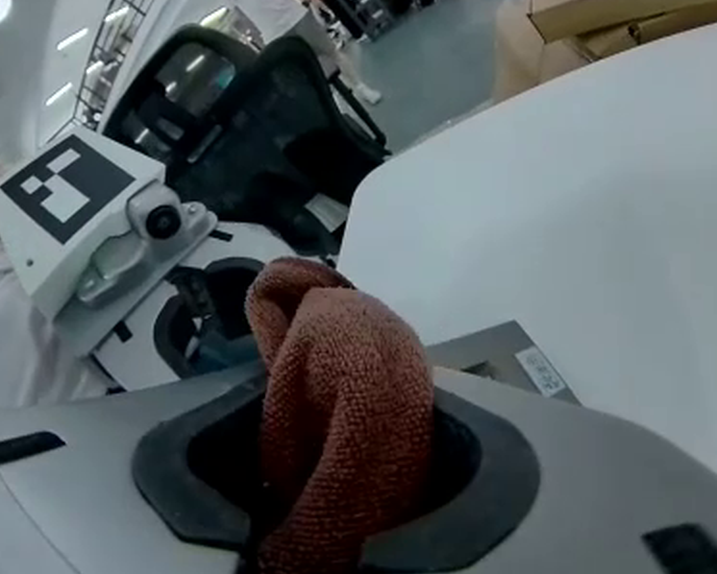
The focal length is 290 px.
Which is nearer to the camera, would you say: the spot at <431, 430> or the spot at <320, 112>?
the spot at <431, 430>

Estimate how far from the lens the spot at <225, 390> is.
7.6 centimetres

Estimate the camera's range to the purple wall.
I'd need a view that shows the purple wall, and this one doesn't.

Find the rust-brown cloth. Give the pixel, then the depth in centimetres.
<333, 361>, 7.6 centimetres

